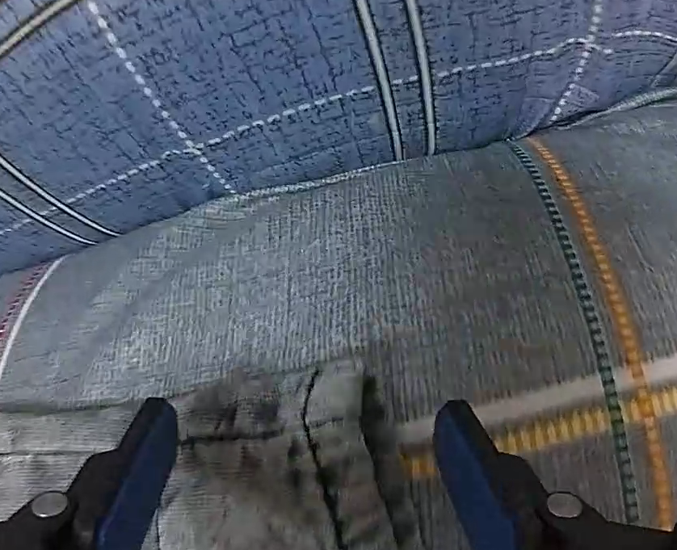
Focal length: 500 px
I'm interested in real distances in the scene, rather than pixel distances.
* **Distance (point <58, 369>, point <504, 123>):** 7.8 inches.
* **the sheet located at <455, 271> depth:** 6.1 inches.
